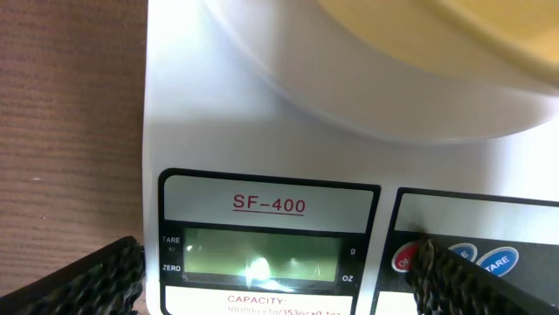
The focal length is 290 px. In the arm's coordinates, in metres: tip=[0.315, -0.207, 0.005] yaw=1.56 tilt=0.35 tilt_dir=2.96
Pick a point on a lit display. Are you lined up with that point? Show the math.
Lit display: at (263, 257)
Where the gripper would land: (278, 258)
Offset right in the image ≈ -0.005 m
Offset up in the image ≈ 0.001 m
Image right, in the arm's axes = (cos(yaw), sin(yaw)) = (cos(1.56), sin(1.56)) = (0.011, 1.000)
Image up, in the arm's axes = (-sin(yaw), cos(yaw)) = (-1.000, 0.011)
Move = offset right × image right + offset up × image up = -0.005 × (0.011, 1.000) + 0.001 × (-1.000, 0.011) = (-0.001, -0.005) m
Goal = tip + move = (0.315, -0.207) + (-0.001, -0.005) = (0.314, -0.212) m
Length of the move = √((-0.001)² + (-0.005)²) = 0.005 m
Lined up (within 0.02 m)? 0.005 < 0.02, so yes
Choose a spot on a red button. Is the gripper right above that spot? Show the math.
Red button: at (403, 257)
Where the gripper would land: (278, 258)
Offset right in the image ≈ 0.042 m
Offset up in the image ≈ 0.000 m
Image right, in the arm's axes = (cos(yaw), sin(yaw)) = (cos(1.56), sin(1.56)) = (0.011, 1.000)
Image up, in the arm's axes = (-sin(yaw), cos(yaw)) = (-1.000, 0.011)
Move = offset right × image right + offset up × image up = 0.042 × (0.011, 1.000) + 0.000 × (-1.000, 0.011) = (0.000, 0.042) m
Goal = tip + move = (0.315, -0.207) + (0.000, 0.042) = (0.315, -0.165) m
Length of the move = √(0.000² + 0.042²) = 0.042 m
Lined up (within 0.02 m)? 0.042 ≥ 0.02, so no
